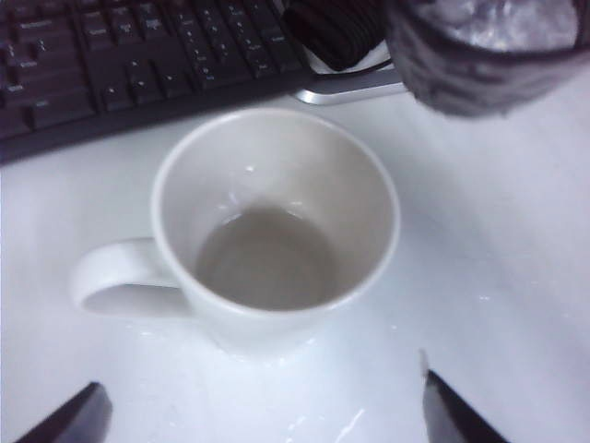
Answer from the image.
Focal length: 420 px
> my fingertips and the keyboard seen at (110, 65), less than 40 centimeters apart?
Yep
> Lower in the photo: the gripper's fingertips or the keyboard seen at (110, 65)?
The gripper's fingertips
